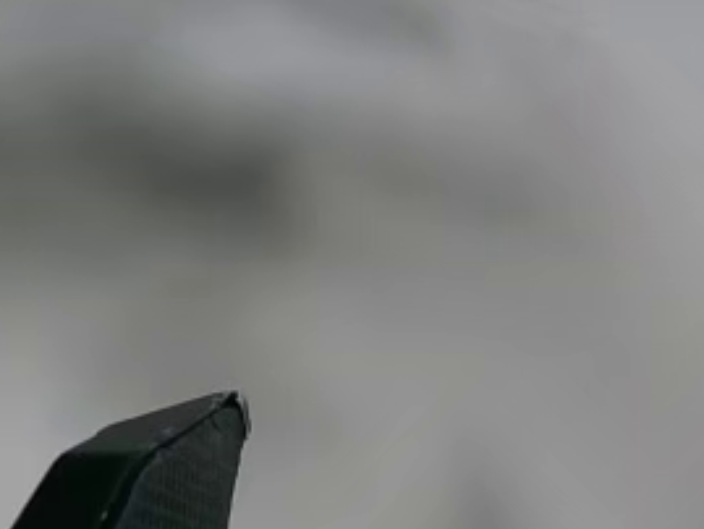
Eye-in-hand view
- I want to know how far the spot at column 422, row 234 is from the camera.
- Roughly 20.8cm
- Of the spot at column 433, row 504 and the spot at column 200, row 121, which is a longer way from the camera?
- The spot at column 200, row 121
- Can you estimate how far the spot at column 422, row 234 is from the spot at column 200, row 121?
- Roughly 7.3cm
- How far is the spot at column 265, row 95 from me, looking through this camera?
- Roughly 25.5cm
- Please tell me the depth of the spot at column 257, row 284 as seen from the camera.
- Roughly 20.8cm
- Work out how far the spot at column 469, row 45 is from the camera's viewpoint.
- Roughly 25.3cm
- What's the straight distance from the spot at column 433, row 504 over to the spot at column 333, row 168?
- Roughly 9.3cm
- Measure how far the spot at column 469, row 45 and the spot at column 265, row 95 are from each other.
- Roughly 5.1cm
